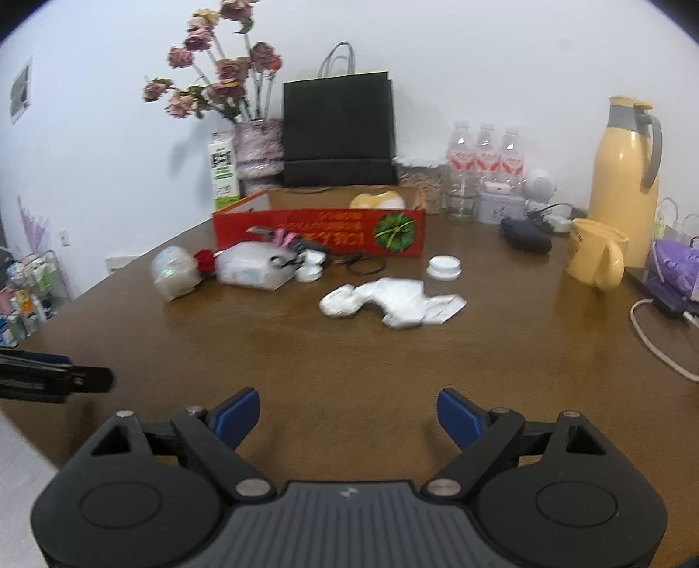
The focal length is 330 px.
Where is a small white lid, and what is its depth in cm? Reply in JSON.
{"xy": [444, 265], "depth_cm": 38.1}
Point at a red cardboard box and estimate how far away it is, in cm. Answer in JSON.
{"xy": [335, 226], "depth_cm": 44.1}
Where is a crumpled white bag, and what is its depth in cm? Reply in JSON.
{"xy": [392, 302], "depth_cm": 29.3}
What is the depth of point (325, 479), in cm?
16.6
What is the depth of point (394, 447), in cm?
18.4
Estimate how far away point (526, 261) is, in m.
0.432
